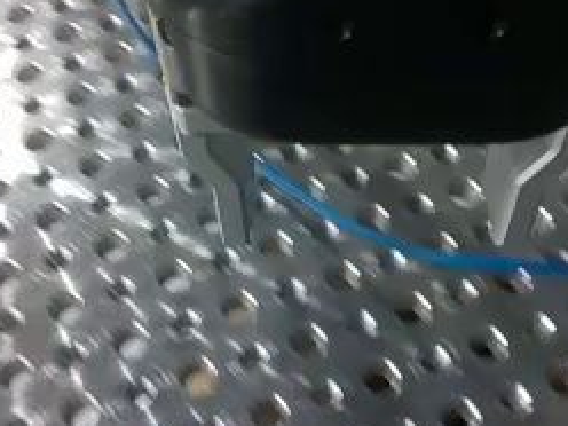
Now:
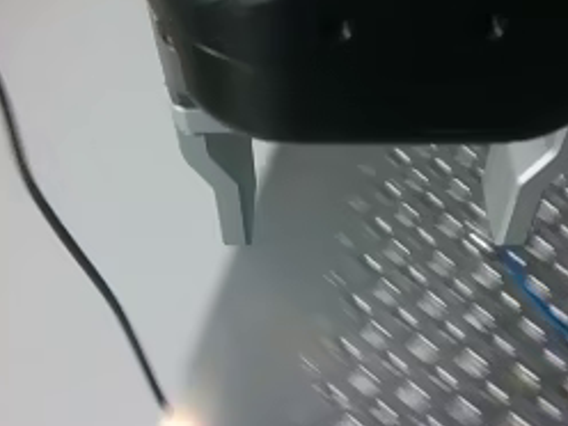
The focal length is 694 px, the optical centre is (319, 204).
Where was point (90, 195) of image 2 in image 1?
out of view
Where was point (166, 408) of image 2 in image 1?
out of view
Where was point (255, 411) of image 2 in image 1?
out of view
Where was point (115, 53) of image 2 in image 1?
out of view
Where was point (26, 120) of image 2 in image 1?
out of view
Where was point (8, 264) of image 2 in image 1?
out of view
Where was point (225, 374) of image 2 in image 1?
out of view
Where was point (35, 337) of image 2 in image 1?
out of view
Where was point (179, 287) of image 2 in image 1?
out of view
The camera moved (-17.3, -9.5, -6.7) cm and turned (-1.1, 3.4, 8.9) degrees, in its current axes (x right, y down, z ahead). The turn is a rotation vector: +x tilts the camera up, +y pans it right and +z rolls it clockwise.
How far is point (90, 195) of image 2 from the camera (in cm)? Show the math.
Same point in image 1: out of view, so can't triangulate
Estimated depth ≈ 33.8 cm
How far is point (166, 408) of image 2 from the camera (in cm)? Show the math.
Same point in image 1: out of view, so can't triangulate
Estimated depth ≈ 28.3 cm
